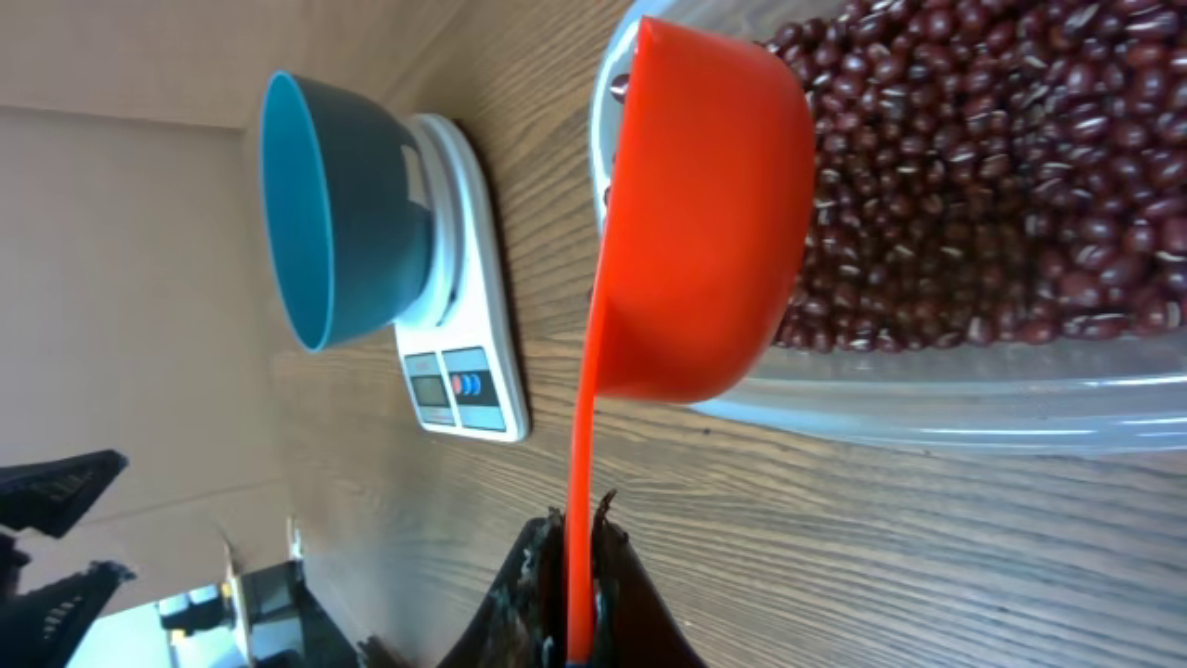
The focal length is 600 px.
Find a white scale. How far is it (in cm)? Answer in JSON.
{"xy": [455, 344], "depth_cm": 39.3}
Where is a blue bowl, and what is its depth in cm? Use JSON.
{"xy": [347, 229], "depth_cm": 30.7}
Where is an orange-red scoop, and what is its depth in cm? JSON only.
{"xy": [711, 193], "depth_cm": 9.3}
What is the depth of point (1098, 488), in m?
0.153
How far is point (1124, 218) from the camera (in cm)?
12.1
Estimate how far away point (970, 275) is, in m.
0.142
